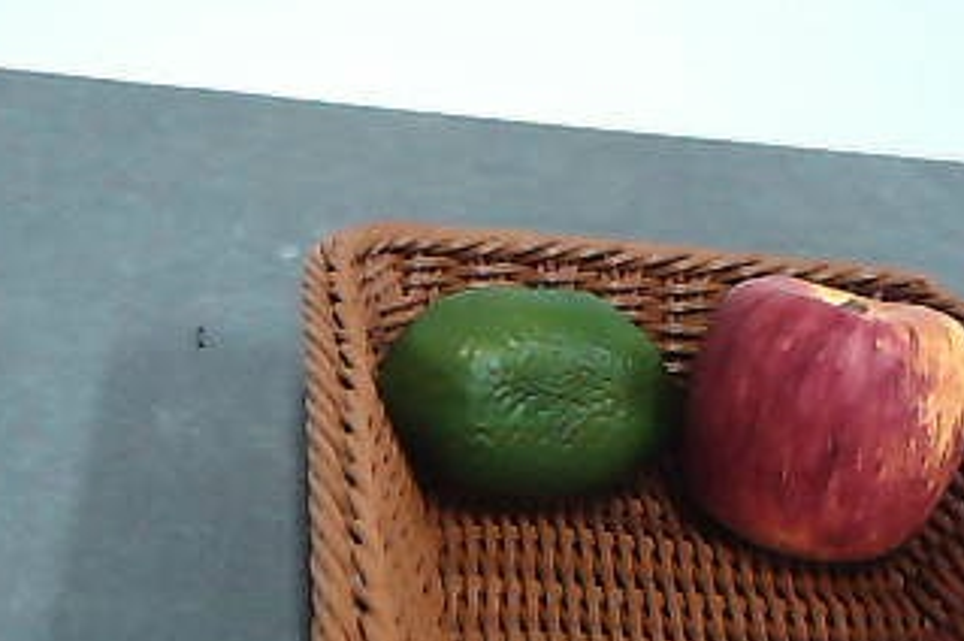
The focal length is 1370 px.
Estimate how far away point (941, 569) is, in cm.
36.2
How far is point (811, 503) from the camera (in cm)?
34.2
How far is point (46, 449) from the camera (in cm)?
39.9
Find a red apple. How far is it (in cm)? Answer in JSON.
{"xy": [832, 397], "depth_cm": 33.4}
